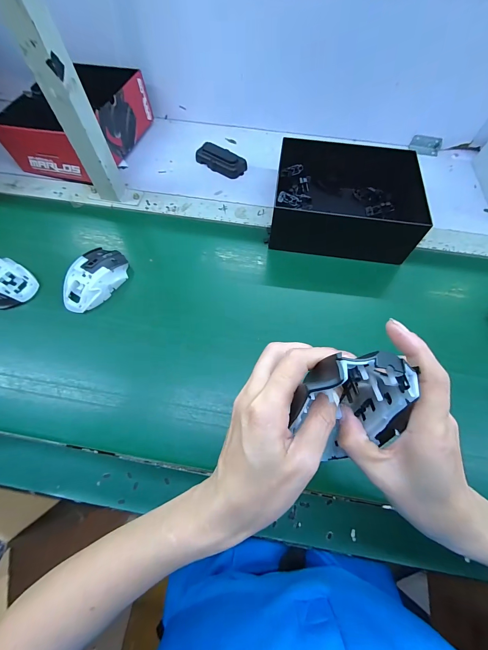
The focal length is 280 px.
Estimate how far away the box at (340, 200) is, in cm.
48.2
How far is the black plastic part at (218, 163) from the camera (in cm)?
55.9
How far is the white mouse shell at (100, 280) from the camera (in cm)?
42.8
